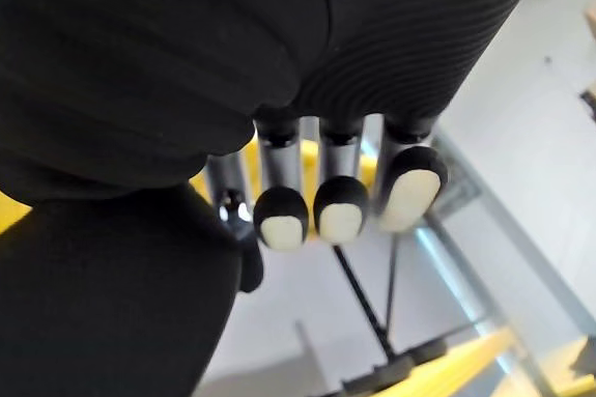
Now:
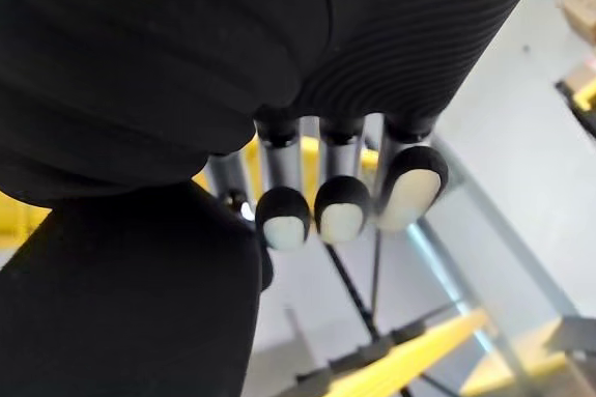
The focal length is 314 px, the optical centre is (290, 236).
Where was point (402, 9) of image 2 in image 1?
on the gripper
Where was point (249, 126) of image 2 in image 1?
on the gripper
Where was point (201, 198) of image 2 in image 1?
moved
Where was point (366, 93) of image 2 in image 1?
on the gripper
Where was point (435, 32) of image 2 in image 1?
on the gripper
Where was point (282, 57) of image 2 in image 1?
on the gripper
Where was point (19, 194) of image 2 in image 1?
on the gripper
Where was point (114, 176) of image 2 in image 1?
on the gripper
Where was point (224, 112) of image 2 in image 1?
on the gripper
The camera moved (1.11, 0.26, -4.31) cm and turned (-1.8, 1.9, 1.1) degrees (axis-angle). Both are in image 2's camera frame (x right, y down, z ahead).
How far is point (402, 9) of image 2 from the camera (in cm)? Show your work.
Same point in image 1: it moves with the camera, so can't triangulate
Estimated depth ≈ 5.6 cm
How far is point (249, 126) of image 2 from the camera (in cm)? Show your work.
Same point in image 1: it moves with the camera, so can't triangulate
Estimated depth ≈ 7.3 cm
